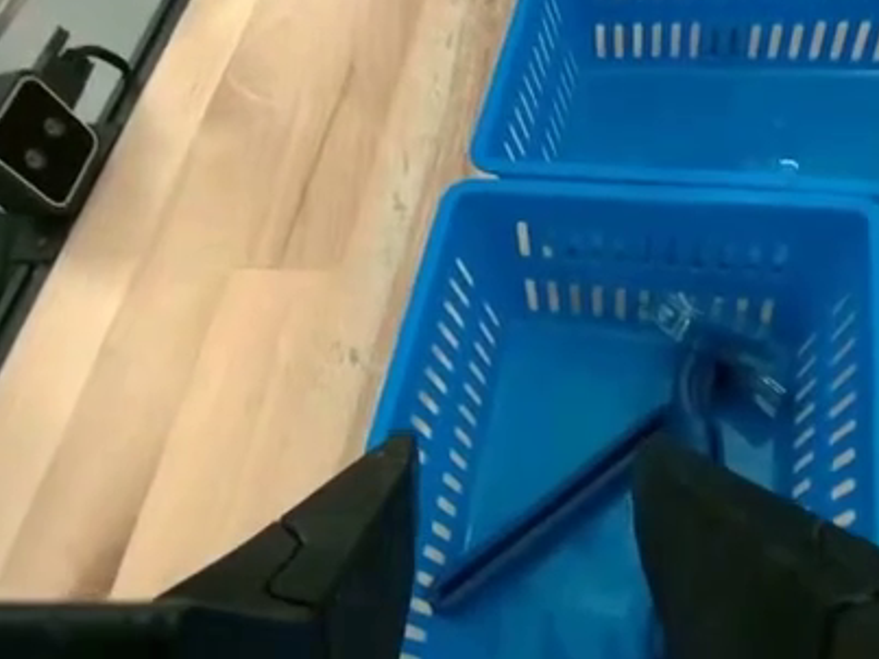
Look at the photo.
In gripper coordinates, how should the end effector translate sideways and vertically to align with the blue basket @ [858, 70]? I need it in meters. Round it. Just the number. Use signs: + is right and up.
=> (+0.13, +0.06)
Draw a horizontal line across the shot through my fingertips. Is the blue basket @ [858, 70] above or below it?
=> above
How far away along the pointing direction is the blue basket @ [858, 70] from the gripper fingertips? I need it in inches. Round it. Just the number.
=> 7
